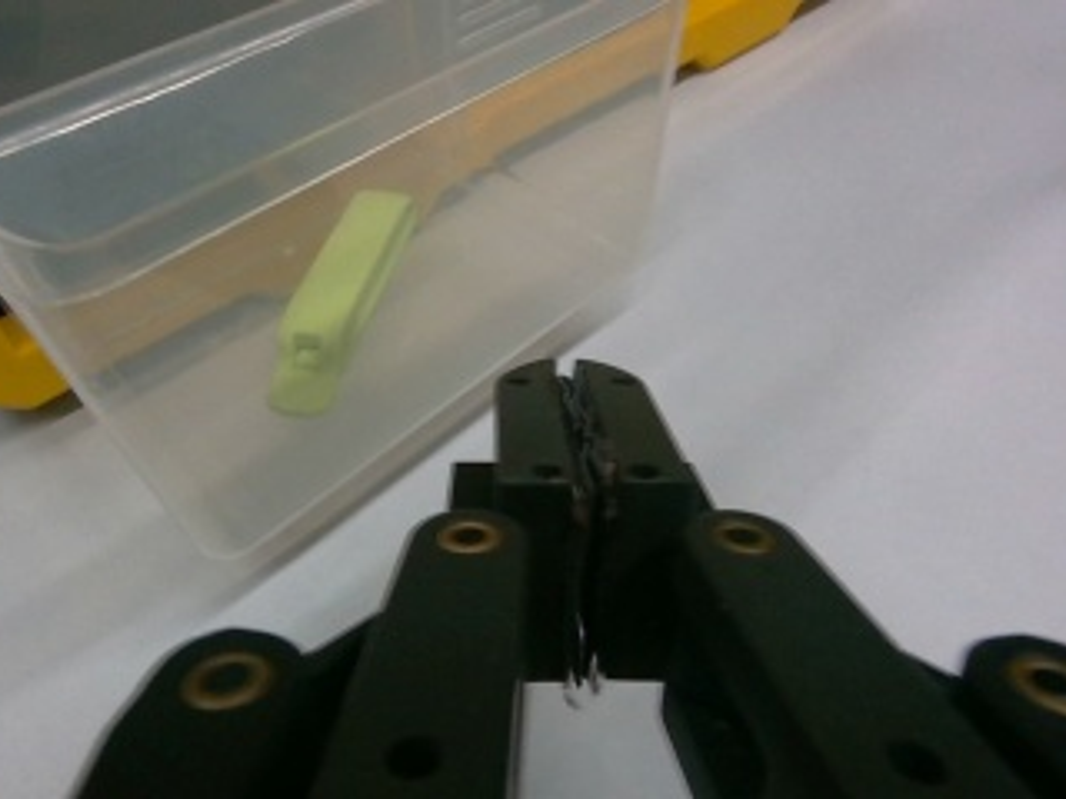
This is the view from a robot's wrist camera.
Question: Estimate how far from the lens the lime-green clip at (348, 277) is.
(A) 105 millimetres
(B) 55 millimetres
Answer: A

